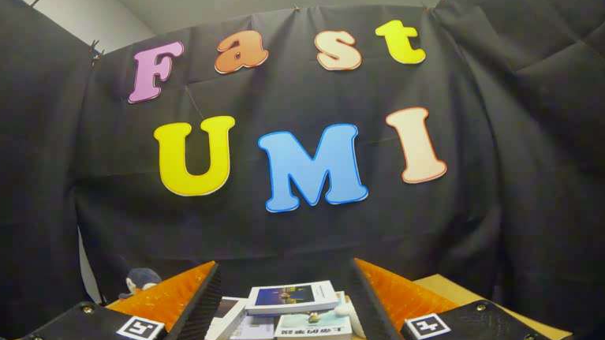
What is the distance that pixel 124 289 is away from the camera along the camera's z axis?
2.760 ft

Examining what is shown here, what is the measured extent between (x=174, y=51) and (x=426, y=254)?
1492 mm

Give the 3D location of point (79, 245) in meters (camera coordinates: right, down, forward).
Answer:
(-1.024, 0.421, 0.816)

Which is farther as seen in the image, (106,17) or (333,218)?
(106,17)

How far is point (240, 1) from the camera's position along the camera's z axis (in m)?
1.866

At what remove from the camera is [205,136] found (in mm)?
953

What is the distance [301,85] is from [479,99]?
29.72 inches

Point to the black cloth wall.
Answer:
(9, 184)

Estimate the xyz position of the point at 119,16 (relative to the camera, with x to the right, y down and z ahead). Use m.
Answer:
(-1.582, -1.544, 1.442)

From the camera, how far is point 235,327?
1.810 feet

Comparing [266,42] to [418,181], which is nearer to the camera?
[418,181]

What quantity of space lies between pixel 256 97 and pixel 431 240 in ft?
3.012

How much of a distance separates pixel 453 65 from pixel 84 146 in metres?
1.759

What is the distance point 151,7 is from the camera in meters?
1.671

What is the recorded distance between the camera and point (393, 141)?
916 mm

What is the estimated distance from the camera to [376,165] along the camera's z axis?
913 millimetres

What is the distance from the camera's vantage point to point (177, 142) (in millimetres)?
946

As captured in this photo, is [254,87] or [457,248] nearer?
[457,248]
